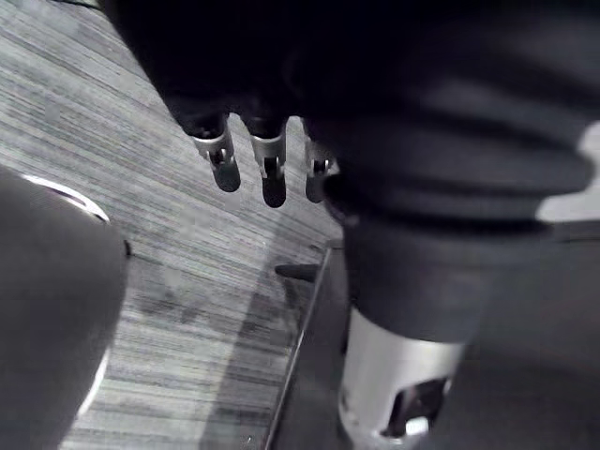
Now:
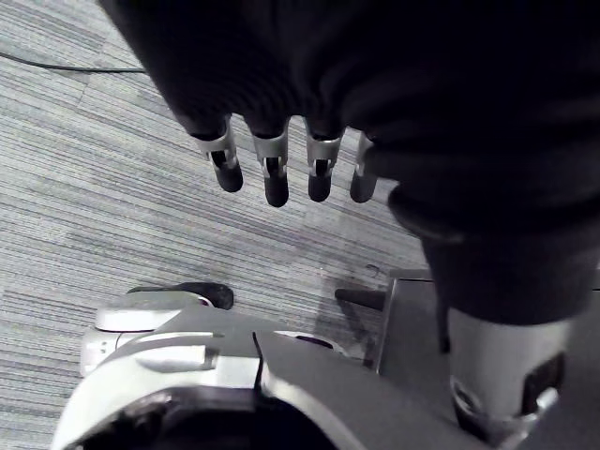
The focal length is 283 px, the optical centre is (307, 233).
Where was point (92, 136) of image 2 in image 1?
[17, 64]
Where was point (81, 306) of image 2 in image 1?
out of view
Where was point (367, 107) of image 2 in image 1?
on the gripper
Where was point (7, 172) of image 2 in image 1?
out of view
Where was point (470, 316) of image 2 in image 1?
on the gripper
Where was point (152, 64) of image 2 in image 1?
on the gripper
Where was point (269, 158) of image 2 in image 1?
on the gripper
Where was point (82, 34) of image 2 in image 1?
out of view
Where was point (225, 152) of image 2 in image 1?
on the gripper
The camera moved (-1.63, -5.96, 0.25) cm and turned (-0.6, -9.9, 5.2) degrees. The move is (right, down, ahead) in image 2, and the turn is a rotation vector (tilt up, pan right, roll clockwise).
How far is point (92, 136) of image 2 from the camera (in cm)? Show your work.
Same point in image 1: (17, 64)
Lens distortion: too large to triangulate
Depth by eye: about 50.2 cm
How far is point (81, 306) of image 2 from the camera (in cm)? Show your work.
Same point in image 1: out of view, so can't triangulate
Depth by eye: about 49.2 cm
